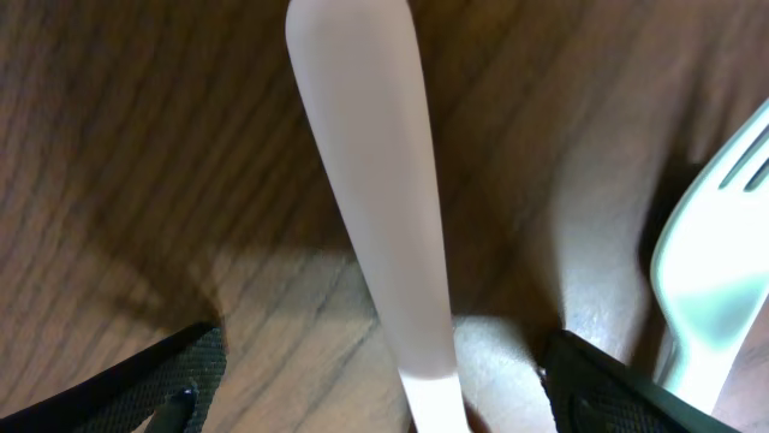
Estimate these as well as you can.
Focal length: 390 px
- How far are the tips of the gripper jaws from the white plastic utensil @ [711, 251]? Round it.
- 8 cm in a straight line.
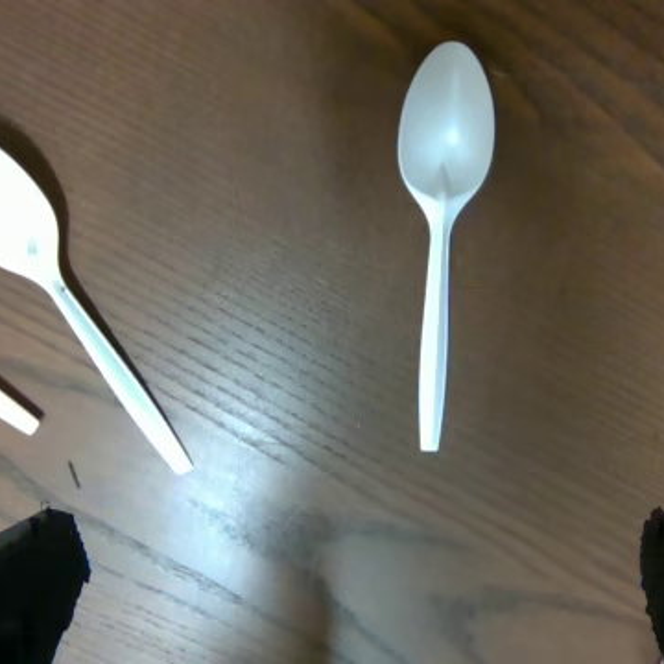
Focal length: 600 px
- How far are the tips of the gripper jaws from the white plastic utensil @ [447, 120]? Round it.
- 18 cm in a straight line.
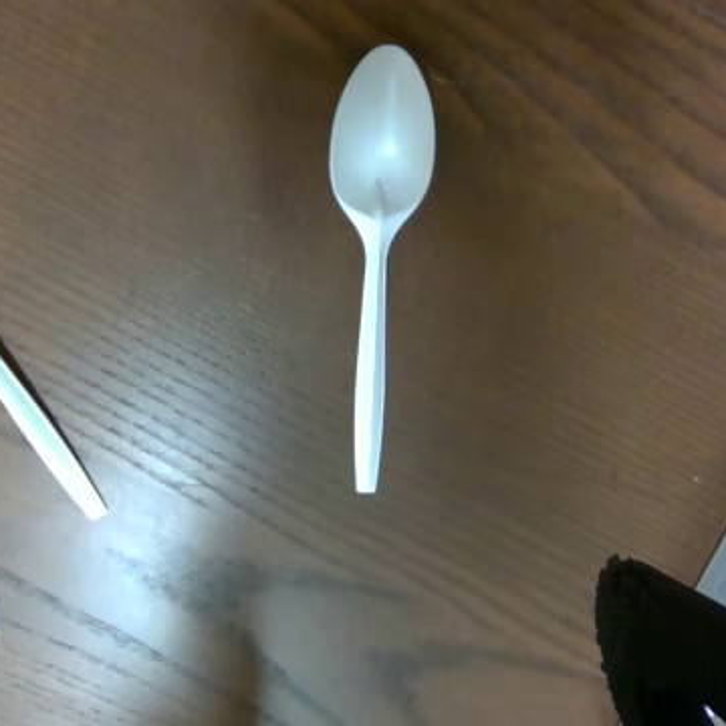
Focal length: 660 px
- How far are the tips of the gripper jaws from the white plastic utensil @ [384, 128]? Round it.
- 19 cm in a straight line.
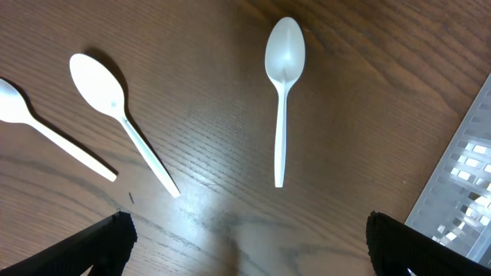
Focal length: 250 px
- How far are the tips of the gripper jaws from the white plastic utensil @ [285, 48]? Round it.
- 19 cm in a straight line.
